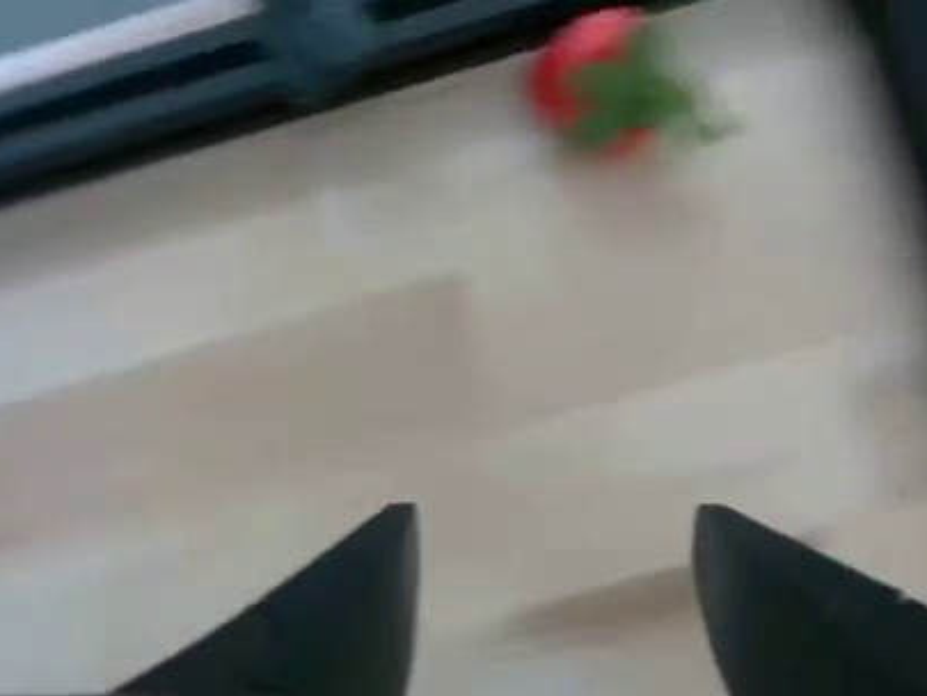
(1) Could you work out how far sideways the hand has to go to line up with the red toy strawberry at pixel column 598, row 85?
Solution: right 10 mm
(2) How far ahead of the fingertips is the red toy strawberry at pixel column 598, row 85, measured along the gripper's pointing direction?
[a] 86 mm
[b] 61 mm
Solution: a
